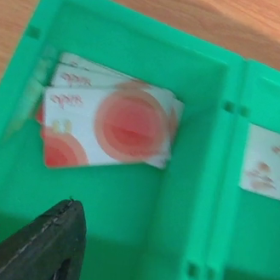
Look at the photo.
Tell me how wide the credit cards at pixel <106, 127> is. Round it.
approximately 4 inches
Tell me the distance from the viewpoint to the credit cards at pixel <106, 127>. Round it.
approximately 9 inches
